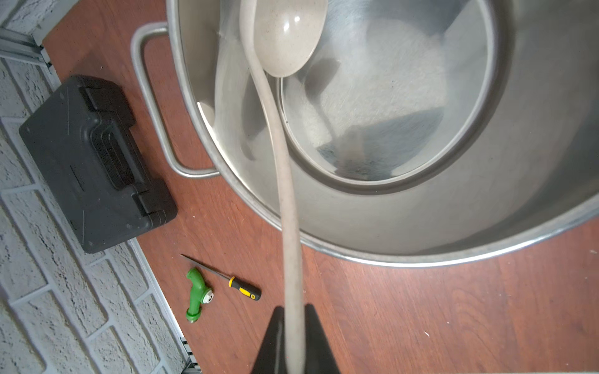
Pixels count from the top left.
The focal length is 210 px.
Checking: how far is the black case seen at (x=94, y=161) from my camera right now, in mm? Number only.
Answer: 313
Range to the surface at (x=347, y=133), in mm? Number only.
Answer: 267
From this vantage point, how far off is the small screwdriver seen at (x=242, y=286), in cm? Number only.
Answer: 36.5
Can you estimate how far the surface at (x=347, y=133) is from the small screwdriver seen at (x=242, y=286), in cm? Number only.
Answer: 29.0
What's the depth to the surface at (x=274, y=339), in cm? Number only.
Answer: 7.1
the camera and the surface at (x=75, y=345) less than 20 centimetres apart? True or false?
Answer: False.
